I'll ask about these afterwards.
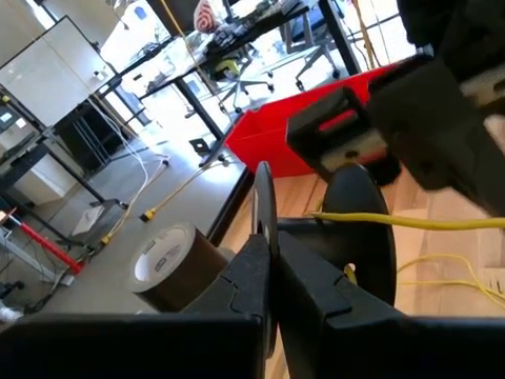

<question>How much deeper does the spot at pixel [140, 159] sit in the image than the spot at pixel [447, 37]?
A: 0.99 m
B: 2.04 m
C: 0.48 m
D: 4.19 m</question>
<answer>D</answer>
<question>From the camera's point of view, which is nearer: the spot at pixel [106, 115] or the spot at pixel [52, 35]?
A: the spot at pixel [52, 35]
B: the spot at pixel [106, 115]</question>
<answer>A</answer>
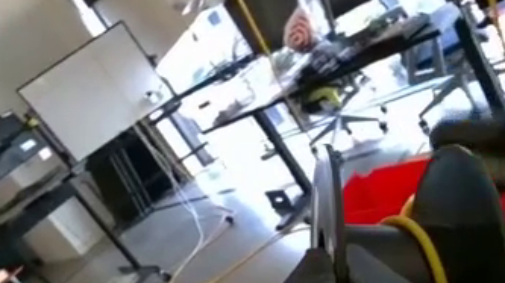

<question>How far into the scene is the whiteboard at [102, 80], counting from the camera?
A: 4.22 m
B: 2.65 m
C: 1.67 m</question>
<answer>A</answer>
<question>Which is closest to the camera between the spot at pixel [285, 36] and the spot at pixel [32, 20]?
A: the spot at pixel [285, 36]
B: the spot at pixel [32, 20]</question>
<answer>A</answer>
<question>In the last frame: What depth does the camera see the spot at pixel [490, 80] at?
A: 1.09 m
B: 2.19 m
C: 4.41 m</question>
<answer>B</answer>
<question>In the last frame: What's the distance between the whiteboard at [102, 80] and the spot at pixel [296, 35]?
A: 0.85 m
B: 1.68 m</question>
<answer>B</answer>
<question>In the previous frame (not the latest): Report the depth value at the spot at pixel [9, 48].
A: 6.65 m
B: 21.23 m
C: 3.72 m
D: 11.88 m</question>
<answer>C</answer>
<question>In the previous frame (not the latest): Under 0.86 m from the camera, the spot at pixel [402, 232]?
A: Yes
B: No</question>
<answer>A</answer>
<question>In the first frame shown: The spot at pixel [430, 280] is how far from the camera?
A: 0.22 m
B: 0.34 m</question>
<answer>B</answer>
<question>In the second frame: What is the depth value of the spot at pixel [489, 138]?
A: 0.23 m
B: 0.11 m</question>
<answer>A</answer>
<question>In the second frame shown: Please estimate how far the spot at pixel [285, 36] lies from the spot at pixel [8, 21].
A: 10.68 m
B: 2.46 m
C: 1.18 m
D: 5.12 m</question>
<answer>B</answer>
